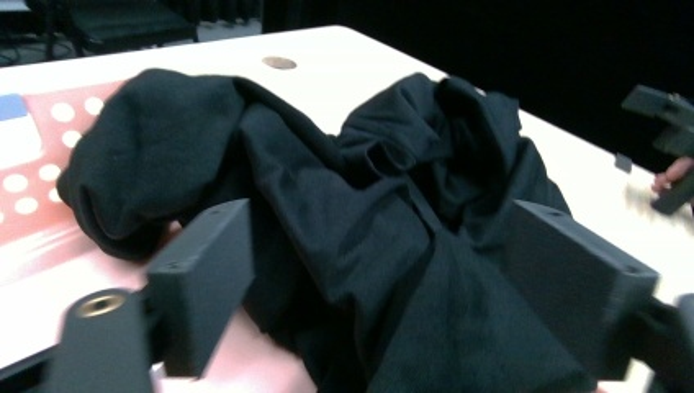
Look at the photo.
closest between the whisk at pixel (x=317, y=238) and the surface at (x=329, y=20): Whisk not found.
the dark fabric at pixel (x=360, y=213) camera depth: 0.16 m.
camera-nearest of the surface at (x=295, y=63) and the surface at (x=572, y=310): The surface at (x=572, y=310).
